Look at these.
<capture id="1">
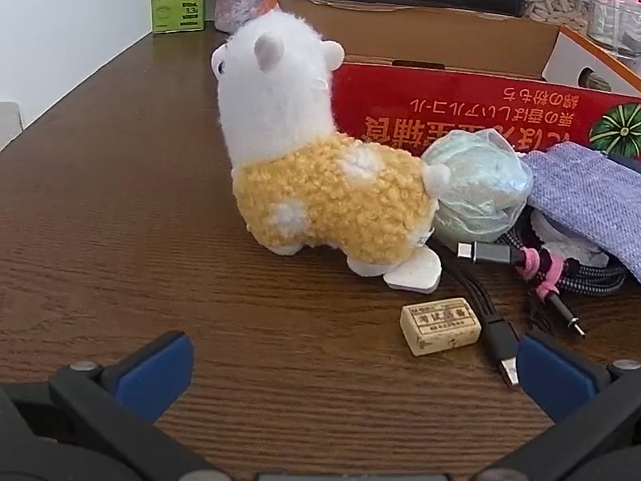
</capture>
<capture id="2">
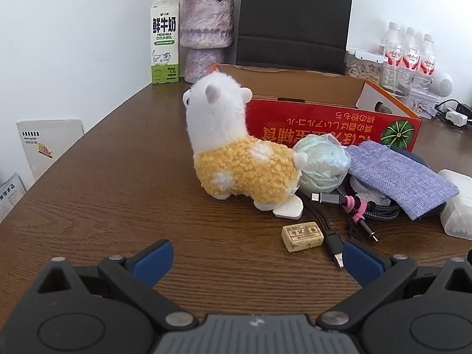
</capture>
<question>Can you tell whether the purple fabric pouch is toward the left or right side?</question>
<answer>right</answer>
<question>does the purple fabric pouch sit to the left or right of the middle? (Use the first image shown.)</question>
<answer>right</answer>
